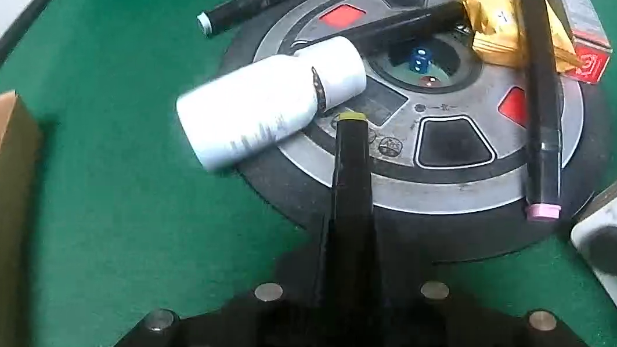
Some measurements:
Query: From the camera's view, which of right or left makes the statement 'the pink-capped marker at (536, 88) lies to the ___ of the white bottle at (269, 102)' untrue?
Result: left
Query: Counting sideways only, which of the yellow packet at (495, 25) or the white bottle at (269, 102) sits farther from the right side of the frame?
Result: the white bottle
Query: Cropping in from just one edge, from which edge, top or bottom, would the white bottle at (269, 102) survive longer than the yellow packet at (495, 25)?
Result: top
